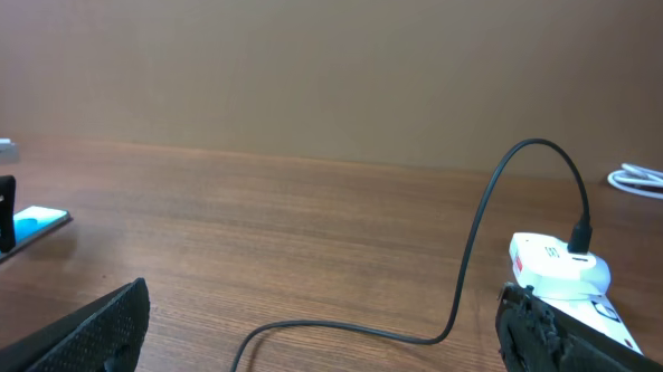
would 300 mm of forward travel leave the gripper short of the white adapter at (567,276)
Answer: No.
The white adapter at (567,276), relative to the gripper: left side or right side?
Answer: From what I can see, right.
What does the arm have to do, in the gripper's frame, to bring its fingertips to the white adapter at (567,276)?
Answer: It's 202 mm to the right, 134 mm down and 165 mm forward.
